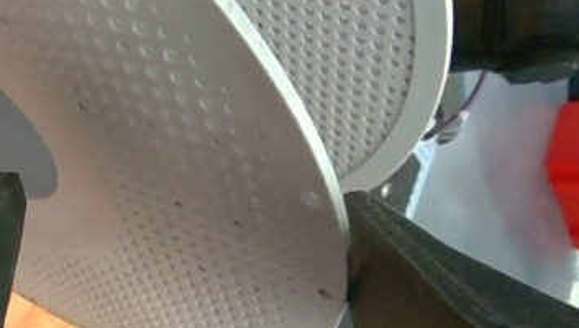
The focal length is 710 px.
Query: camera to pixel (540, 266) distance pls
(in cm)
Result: about 83.3 cm
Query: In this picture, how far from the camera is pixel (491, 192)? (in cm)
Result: about 71.6 cm
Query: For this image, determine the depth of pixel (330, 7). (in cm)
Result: about 16.4 cm
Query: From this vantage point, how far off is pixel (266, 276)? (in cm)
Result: about 14.5 cm
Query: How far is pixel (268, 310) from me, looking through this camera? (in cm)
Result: about 15.4 cm
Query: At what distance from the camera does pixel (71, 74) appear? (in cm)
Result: about 12.5 cm
